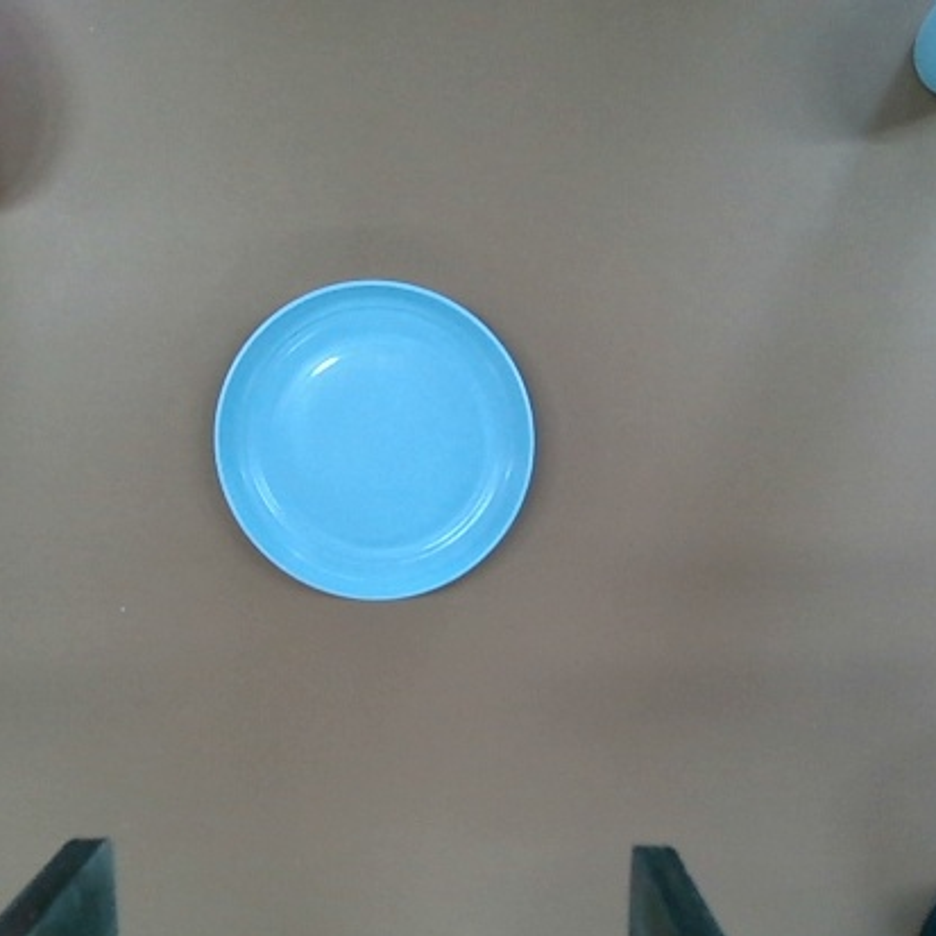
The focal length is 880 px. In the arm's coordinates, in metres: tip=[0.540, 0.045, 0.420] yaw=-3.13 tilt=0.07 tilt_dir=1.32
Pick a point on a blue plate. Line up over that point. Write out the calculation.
Blue plate: pixel (375, 418)
Spot straight below the gripper: (427, 522)
Error right in the image ≈ -0.033 m
Error up in the image ≈ 0.068 m
Image right, in the arm's axes = (cos(yaw), sin(yaw)) = (cos(-3.13), sin(-3.13)) = (-1.000, -0.012)
Image up, in the arm's axes = (-sin(yaw), cos(yaw)) = (0.012, -1.000)
Move = error right * image right + error up * image up = -0.033 * (-1.000, -0.012) + 0.068 * (0.012, -1.000) = (0.034, -0.068) m
Goal = tip + move = (0.540, 0.045) + (0.034, -0.068) = (0.574, -0.023) m
Length of the move = sqrt(0.034^2 + (-0.068)^2) = 0.076 m
Lined up to begin with (within 0.02 m)? 0.076 >= 0.02, so no
